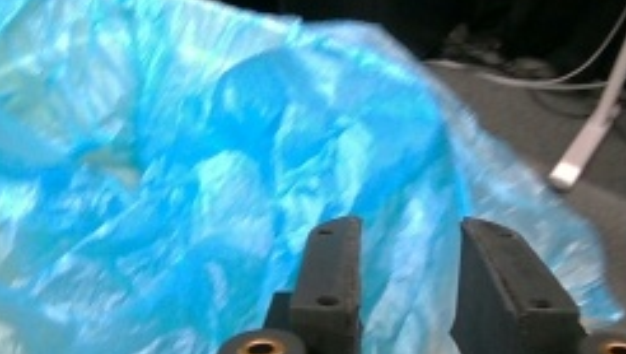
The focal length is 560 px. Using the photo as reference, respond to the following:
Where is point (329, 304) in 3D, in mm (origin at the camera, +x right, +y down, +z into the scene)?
(2, 18, 75)

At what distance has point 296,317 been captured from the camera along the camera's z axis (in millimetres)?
74

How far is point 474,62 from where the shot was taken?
6.682ft

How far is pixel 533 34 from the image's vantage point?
1.955m

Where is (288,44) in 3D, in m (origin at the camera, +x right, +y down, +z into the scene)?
(-0.008, -0.047, 0.203)

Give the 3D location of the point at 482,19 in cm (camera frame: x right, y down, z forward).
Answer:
(63.8, -58.9, 207.9)

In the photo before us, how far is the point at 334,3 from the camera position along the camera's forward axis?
5.034 feet

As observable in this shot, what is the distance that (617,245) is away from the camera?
52.55 inches

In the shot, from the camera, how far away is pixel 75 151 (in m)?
0.219

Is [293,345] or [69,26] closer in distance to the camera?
[293,345]

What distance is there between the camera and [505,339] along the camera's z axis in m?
0.075

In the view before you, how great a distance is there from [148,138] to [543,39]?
200.1 cm

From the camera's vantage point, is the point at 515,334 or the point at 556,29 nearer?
the point at 515,334

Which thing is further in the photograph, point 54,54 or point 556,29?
point 556,29

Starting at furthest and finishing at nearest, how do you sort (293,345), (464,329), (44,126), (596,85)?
(596,85)
(44,126)
(464,329)
(293,345)

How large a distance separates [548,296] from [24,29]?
8.59 inches

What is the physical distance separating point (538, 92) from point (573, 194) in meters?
0.520

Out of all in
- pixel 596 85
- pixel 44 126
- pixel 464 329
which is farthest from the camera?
pixel 596 85

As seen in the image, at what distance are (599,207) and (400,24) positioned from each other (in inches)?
30.45

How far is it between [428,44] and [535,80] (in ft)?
1.301

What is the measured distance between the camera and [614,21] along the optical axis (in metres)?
1.717

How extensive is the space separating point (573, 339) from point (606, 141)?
6.012 ft

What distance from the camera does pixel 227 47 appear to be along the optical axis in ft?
0.713
